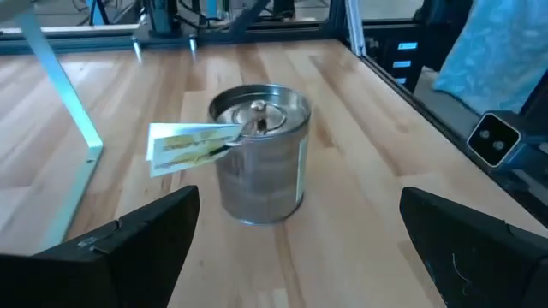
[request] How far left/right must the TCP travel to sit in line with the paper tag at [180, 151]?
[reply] 0.061 m to the left
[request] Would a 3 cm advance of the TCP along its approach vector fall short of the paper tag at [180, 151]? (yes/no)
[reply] yes
